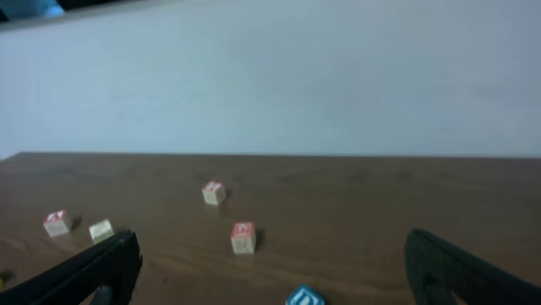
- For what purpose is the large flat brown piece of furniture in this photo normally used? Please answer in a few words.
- Supporting objects on its surface.
- camera to the cube near (56, 222) distance pls
- That's 18.3 inches.
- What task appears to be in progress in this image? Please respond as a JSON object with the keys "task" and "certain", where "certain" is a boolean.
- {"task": "picking up or arranging small objects on a tabletop", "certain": false}
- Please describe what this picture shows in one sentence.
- Several small blocks, some with pink or red markings and one partly visible in blue, are scattered on a dark brown wooden surface before a pale upright surface, with two dark gripper fingers at the lower edges.
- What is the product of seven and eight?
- The product of seven and eight is fifty-six.
